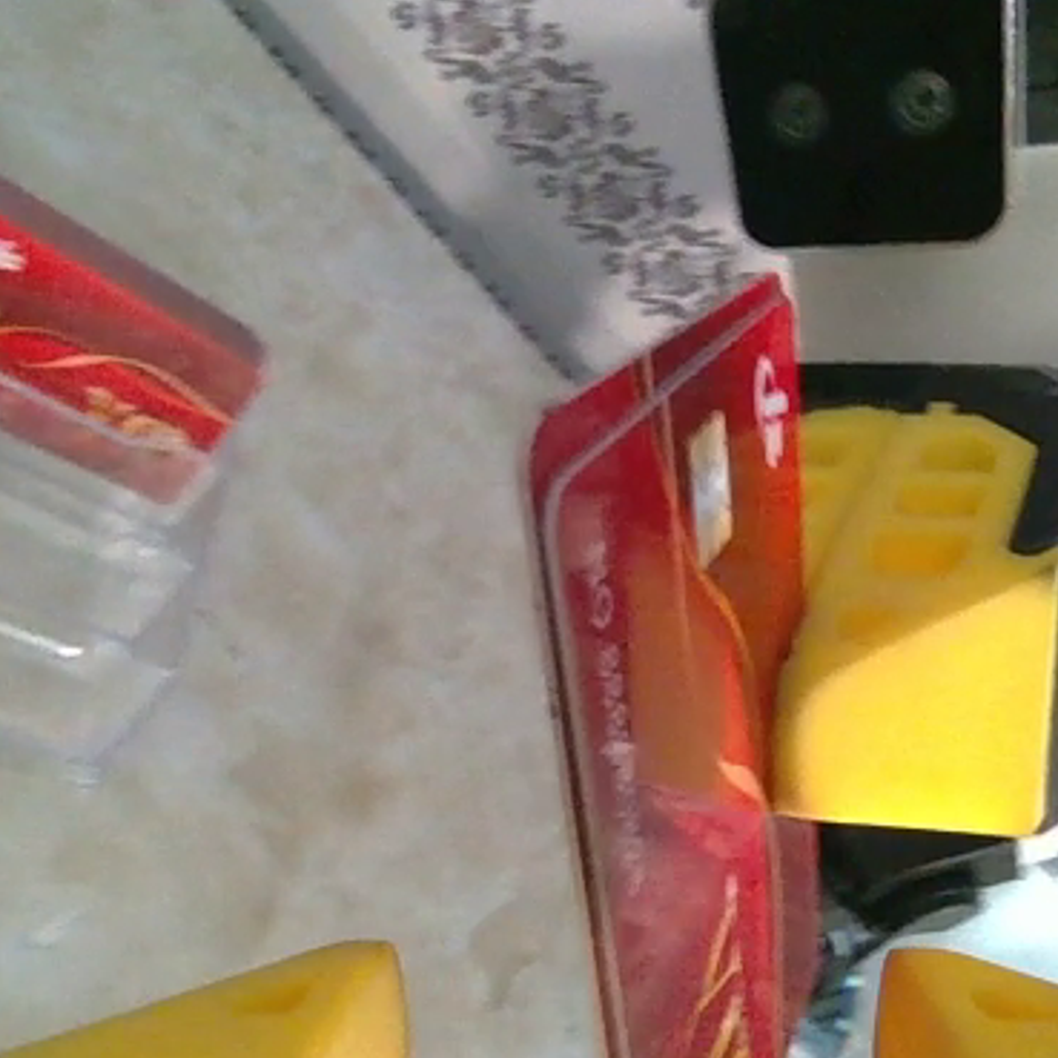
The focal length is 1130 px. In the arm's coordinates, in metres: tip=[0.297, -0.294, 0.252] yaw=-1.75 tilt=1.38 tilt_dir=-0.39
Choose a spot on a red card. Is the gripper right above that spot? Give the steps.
Red card: at (666, 465)
Spot straight below the gripper: (641, 1003)
Offset right in the image ≈ -0.028 m (as if seen from straight overhead; perspective puts the point's pixel right of the landing spot)
Offset up in the image ≈ 0.021 m
Image right, in the arm's axes = (cos(yaw), sin(yaw)) = (cos(-1.75), sin(-1.75)) = (-0.178, -0.984)
Image up, in the arm's axes = (-sin(yaw), cos(yaw)) = (0.984, -0.178)
Move = offset right * image right + offset up * image up = -0.028 * (-0.178, -0.984) + 0.021 * (0.984, -0.178) = (0.026, 0.024) m
New position = tip + move = (0.297, -0.294) + (0.026, 0.024) = (0.323, -0.270) m
Length of the move = sqrt(0.026^2 + 0.024^2) = 0.035 m
Lined up (within 0.02 m)? 0.035 >= 0.02, so no
